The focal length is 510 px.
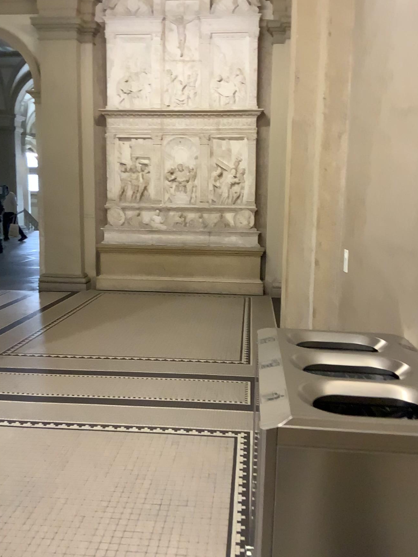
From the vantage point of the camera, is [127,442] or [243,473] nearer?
[243,473]

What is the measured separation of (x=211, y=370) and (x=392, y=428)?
10.9ft

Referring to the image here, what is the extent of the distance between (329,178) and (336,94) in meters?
0.54

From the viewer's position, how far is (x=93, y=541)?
2.32m

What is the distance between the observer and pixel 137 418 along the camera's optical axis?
358cm

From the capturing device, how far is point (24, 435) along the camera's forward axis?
336 centimetres

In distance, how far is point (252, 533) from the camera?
7.19 feet

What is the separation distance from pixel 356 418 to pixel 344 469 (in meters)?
0.18

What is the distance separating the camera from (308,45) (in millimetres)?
3405

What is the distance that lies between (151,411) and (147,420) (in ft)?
0.49

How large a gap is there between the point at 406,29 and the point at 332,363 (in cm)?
139

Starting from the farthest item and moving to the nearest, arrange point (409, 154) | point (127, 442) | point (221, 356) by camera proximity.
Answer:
1. point (221, 356)
2. point (127, 442)
3. point (409, 154)

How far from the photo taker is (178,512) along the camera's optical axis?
2.55 m

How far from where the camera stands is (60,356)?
4.77m

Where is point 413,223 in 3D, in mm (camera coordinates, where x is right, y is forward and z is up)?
(766, 1905, 204)

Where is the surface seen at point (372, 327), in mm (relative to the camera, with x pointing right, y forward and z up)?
(805, 2515, -239)

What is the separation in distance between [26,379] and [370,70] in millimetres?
3444

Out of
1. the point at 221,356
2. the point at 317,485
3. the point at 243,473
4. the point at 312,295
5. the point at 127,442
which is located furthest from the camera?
the point at 221,356

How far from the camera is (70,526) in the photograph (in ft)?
7.97

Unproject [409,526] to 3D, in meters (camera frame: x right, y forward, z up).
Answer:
(0.46, 1.20, -0.58)

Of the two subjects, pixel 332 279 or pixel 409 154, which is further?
pixel 332 279

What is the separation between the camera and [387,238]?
228 cm

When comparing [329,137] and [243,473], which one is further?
[329,137]
